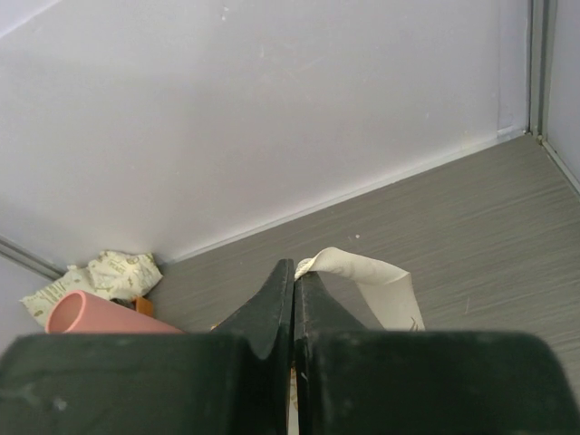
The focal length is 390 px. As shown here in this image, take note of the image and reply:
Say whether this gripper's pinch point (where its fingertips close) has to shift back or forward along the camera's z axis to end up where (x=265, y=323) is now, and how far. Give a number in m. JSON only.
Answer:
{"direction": "back", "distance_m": 0.063}

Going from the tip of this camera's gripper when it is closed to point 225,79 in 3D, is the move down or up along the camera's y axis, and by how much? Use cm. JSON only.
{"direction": "up", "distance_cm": 25.7}

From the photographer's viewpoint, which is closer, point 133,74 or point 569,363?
point 569,363

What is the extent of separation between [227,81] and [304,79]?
133mm

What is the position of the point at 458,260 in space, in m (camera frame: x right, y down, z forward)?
(0.303, 0.077, 0.694)

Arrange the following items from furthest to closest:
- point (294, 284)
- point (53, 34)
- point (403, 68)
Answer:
point (403, 68) → point (53, 34) → point (294, 284)

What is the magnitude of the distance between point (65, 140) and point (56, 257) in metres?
0.402

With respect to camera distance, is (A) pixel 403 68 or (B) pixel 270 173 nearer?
(A) pixel 403 68

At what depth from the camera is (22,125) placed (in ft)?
2.354

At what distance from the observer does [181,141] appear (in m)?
0.769

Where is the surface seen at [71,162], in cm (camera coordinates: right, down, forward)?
(-43.3, -10.9, 78.5)

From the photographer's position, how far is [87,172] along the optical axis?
0.809m

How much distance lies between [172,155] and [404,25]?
1.600 feet

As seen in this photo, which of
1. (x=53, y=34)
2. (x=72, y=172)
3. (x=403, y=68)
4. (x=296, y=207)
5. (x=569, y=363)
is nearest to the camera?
(x=569, y=363)

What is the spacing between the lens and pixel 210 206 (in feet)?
2.984

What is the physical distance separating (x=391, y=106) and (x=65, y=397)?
0.775 meters

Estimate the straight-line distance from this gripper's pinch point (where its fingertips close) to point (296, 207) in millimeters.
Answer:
782

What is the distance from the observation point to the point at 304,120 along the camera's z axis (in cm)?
75.0

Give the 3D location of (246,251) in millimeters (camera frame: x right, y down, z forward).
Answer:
(-103, 81, 937)

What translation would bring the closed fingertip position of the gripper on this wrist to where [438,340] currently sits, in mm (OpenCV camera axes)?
(12, -9, -116)

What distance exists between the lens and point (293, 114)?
0.741 m

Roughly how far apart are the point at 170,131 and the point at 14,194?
38.4 cm

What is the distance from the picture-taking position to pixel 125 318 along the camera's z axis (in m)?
0.711

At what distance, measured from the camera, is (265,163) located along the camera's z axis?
82.6 cm

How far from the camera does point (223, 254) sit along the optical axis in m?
0.968

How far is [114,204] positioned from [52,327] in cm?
30.9

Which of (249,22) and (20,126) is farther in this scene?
(20,126)
